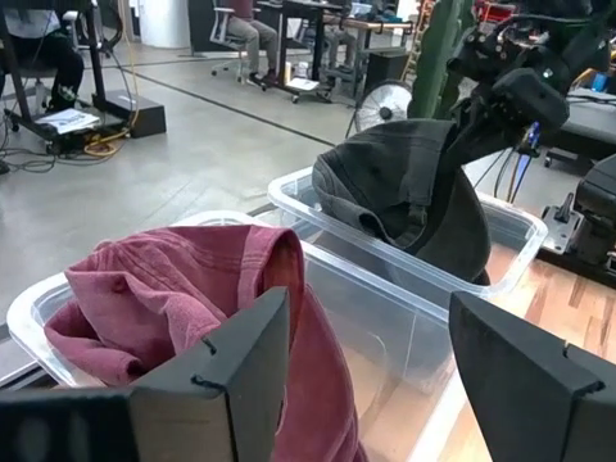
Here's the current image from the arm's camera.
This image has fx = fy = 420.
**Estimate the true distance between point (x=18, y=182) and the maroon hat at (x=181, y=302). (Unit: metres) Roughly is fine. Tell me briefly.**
Straight line: 2.9 m.

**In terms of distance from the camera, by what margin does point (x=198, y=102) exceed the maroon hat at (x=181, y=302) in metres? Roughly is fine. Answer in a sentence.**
I'd say 4.1 m.

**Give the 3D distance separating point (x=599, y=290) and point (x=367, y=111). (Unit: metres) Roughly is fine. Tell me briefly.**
About 3.1 m, straight-line.

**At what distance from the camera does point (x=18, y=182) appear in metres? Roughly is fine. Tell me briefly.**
2.6 m from the camera.

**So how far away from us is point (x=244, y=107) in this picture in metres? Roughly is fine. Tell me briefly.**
Close to 4.3 m.

